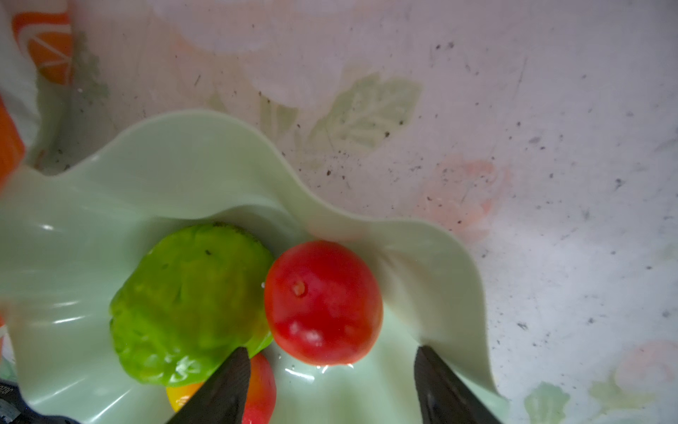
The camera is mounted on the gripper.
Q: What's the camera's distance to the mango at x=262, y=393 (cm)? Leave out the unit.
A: 15
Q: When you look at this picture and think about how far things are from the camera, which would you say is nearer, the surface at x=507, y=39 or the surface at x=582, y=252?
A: surface at x=507, y=39
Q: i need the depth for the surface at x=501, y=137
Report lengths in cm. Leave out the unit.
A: 11
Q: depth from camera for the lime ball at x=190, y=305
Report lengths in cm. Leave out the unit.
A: 9
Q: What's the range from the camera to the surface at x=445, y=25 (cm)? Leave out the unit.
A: 9
